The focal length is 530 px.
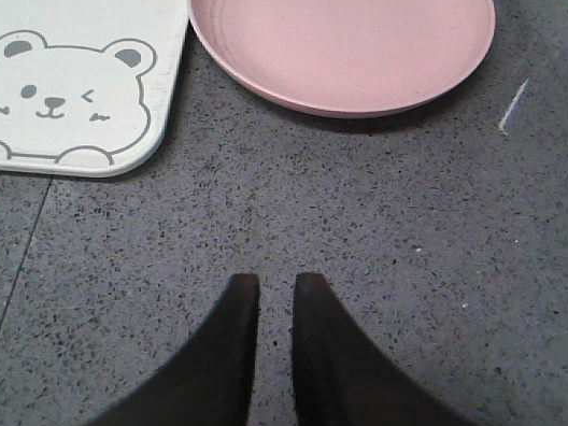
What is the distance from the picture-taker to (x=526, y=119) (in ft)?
1.093

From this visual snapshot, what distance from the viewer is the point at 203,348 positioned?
86mm

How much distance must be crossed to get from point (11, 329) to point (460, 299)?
0.713 ft

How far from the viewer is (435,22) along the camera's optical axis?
1.178 feet

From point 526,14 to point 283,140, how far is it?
214mm

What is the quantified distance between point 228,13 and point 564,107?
0.226m

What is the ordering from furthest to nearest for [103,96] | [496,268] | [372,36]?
[372,36] → [103,96] → [496,268]

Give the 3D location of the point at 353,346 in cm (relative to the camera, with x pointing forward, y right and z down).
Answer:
(8.7, 1.1, 2.1)

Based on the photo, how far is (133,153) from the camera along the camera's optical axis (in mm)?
300

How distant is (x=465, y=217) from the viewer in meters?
0.296

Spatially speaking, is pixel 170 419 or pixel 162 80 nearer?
pixel 170 419

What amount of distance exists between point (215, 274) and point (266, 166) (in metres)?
0.071

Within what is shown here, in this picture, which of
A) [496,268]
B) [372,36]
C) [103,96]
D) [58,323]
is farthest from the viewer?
[372,36]

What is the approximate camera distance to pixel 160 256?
27.5 centimetres

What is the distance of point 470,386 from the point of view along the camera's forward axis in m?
0.253

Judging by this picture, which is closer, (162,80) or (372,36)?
(162,80)

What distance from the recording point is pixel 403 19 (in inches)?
14.28

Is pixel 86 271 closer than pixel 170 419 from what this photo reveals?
No

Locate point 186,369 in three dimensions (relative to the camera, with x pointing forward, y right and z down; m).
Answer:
(0.079, -0.014, 0.023)

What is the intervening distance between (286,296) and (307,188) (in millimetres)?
64

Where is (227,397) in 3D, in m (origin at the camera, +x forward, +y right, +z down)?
(0.072, -0.007, 0.024)

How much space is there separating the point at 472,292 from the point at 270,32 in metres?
0.207

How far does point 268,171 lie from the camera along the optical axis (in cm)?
30.3
